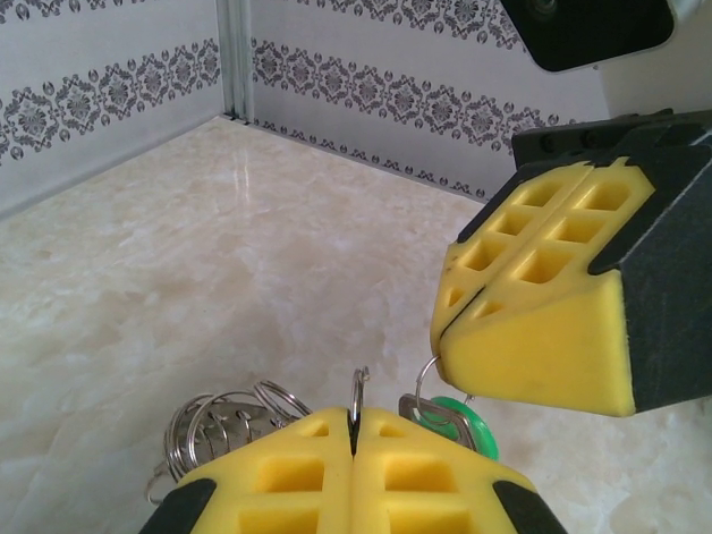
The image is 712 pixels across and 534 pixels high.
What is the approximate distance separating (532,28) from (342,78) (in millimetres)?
618

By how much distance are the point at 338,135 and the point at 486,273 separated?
0.677 metres

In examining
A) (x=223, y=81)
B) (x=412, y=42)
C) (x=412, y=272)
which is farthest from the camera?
(x=223, y=81)

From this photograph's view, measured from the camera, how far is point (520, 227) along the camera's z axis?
0.386 ft

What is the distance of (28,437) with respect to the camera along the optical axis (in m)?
0.296

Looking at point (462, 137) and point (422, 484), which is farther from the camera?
point (462, 137)

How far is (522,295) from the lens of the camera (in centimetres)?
9.5

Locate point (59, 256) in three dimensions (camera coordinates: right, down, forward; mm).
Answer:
(-293, -10, 433)

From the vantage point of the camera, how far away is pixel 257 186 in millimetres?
570

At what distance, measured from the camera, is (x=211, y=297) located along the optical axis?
0.414m

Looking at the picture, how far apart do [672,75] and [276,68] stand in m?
0.706

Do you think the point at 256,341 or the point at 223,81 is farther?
the point at 223,81

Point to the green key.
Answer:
[463, 426]

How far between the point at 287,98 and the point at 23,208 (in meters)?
0.423

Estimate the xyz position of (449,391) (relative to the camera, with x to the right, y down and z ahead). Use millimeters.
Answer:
(76, 101, 360)

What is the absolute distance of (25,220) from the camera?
0.469m

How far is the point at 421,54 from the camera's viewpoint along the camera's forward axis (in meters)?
0.617

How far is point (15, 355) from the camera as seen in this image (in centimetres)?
34.3
